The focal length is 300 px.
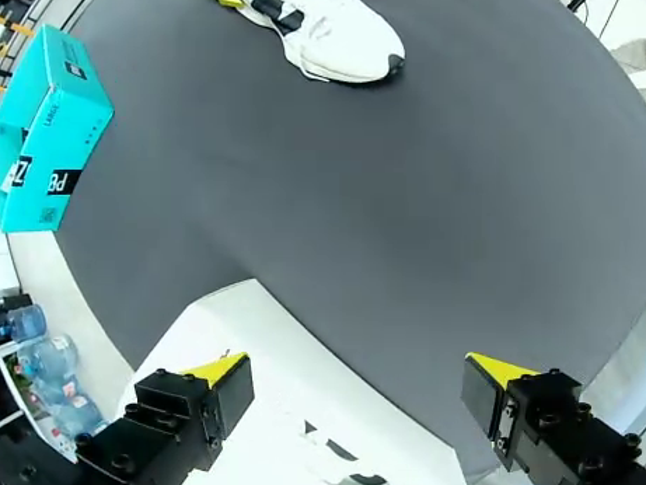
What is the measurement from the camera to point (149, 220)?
38.3 cm

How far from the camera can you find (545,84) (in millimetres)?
277

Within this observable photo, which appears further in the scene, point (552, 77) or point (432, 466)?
point (552, 77)

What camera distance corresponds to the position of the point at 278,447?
11.13 inches

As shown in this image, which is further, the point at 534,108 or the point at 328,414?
the point at 534,108

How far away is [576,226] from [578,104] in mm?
182

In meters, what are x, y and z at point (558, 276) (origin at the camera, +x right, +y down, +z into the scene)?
(0.299, 0.044, 0.290)

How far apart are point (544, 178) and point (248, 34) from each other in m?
0.45

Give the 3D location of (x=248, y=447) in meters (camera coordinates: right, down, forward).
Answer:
(-0.107, 0.267, 0.314)

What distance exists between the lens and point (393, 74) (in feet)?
1.03

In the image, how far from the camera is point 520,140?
292mm

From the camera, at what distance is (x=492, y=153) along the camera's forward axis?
0.984 ft

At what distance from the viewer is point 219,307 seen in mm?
245

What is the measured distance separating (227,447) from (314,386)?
0.20 metres

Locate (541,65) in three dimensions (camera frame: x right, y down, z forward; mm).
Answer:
(297, -256, 275)

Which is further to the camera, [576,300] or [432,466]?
[576,300]

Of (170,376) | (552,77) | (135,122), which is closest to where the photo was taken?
(170,376)

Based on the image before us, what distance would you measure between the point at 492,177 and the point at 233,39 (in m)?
0.41

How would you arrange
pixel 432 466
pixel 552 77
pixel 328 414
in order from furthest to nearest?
pixel 552 77, pixel 432 466, pixel 328 414

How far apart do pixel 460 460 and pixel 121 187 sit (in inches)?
26.65

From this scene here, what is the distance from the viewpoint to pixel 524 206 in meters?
0.30

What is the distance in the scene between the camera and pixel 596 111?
0.26 meters

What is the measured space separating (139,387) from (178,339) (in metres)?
0.17
